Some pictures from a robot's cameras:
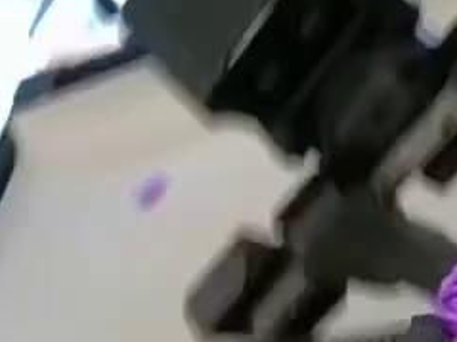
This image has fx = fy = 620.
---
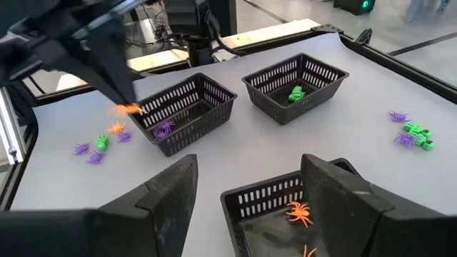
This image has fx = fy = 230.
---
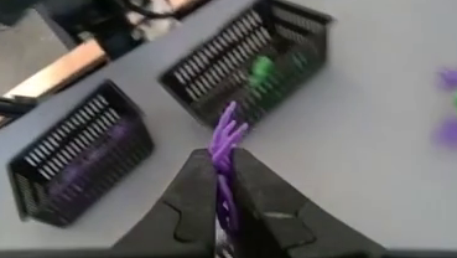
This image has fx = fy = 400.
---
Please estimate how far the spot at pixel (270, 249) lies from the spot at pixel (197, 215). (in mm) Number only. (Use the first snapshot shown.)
331
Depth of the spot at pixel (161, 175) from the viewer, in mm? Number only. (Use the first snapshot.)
585
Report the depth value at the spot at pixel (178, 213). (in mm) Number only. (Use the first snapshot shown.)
537
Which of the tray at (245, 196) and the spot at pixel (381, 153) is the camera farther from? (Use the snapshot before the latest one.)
spot at pixel (381, 153)
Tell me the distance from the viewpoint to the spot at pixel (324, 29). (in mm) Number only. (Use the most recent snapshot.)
368
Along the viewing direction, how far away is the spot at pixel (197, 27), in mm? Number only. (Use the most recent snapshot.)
550
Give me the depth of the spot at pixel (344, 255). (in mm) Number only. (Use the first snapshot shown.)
174
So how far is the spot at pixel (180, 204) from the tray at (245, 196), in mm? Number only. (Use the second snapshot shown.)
199
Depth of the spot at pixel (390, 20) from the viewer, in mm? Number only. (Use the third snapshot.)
410
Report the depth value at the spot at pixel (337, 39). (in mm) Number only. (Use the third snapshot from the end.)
172
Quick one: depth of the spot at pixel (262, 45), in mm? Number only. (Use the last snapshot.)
462
